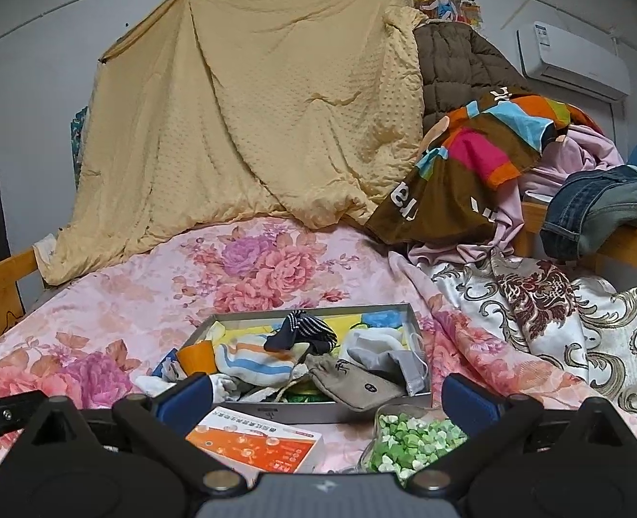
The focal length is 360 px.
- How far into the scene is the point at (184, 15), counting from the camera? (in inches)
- ~43.7 inches
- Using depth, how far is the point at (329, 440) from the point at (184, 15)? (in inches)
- ~58.9 inches
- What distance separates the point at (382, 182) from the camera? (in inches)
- ~35.7 inches
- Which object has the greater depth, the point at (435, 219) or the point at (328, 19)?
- the point at (328, 19)
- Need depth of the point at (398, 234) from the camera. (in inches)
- ~32.9 inches
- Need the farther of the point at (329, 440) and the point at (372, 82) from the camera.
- the point at (372, 82)
